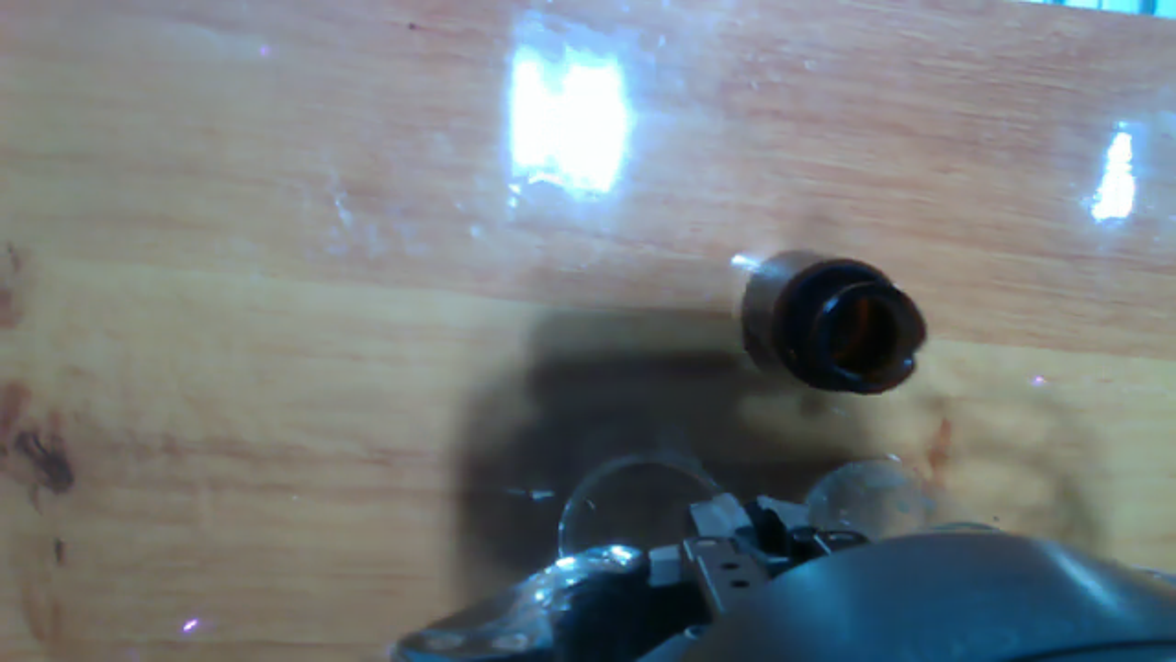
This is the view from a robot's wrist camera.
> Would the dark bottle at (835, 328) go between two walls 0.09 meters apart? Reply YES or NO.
YES
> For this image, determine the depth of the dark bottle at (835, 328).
I'd say 0.319 meters.
